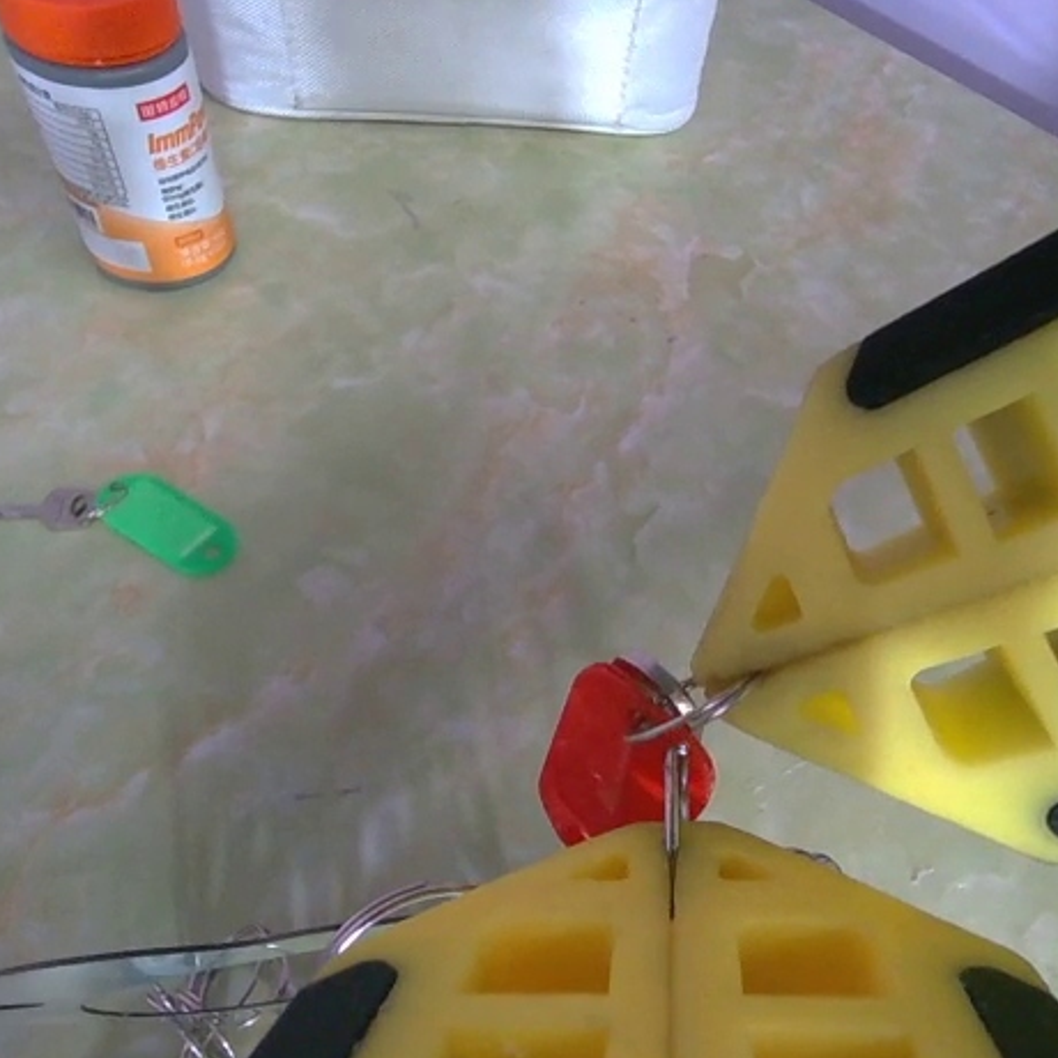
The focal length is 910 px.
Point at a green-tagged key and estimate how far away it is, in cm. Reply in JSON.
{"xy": [157, 525], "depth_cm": 28.6}
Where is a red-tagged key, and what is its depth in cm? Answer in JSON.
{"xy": [617, 753], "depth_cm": 10.9}
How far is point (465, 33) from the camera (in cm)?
40.8
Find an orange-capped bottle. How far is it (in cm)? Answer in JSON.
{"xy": [123, 132], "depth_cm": 29.3}
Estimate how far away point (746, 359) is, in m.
0.388
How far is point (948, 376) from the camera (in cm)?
7.5
